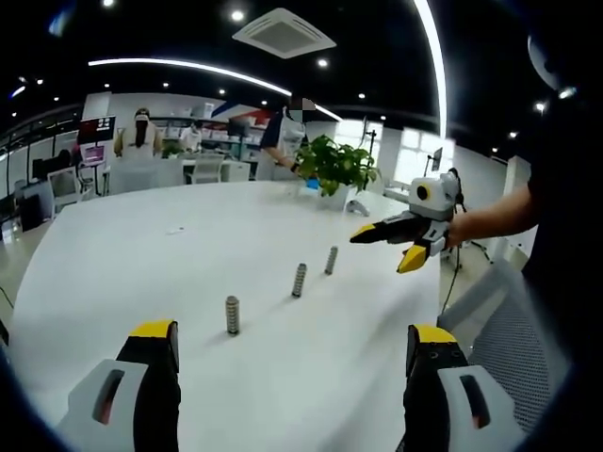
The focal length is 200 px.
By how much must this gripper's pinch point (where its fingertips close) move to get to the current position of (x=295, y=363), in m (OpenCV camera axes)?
(-0.006, 0.087, 0.073)

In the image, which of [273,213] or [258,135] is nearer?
[273,213]

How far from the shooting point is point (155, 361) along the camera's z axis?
0.174 feet

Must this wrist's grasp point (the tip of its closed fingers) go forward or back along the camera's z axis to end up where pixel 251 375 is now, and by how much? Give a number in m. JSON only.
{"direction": "forward", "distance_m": 0.050}

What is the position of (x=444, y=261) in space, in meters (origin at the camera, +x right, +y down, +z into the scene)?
(2.476, 0.468, 2.679)

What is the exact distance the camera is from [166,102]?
3.264 m

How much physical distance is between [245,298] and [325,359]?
0.145 m

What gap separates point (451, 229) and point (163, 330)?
0.376 meters

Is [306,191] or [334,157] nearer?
[334,157]

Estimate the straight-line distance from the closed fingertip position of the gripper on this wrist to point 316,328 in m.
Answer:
0.149

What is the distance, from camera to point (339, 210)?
90.4cm

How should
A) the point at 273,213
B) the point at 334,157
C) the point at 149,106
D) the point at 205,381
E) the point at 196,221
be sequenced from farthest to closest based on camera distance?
the point at 149,106, the point at 334,157, the point at 273,213, the point at 196,221, the point at 205,381

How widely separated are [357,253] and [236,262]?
0.298 meters

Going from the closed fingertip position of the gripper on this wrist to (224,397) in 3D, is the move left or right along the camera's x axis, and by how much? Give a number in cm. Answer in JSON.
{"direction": "left", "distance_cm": 7.3}

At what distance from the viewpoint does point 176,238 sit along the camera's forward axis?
0.409 m

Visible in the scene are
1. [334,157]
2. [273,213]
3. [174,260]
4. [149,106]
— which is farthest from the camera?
[149,106]

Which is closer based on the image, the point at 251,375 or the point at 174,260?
the point at 251,375

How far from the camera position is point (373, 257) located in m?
0.485

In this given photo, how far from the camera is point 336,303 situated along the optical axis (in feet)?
0.988

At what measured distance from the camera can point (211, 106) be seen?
4107 mm

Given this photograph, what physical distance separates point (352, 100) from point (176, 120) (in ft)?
14.479

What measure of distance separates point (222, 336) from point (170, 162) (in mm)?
1120

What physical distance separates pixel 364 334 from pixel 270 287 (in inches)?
6.46

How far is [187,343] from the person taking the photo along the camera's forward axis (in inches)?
7.14

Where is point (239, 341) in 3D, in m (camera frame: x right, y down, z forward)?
(-0.068, 0.128, 0.205)

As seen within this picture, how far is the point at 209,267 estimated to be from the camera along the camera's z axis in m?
0.334

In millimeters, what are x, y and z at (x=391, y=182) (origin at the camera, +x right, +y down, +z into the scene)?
(2478, -1354, 4726)
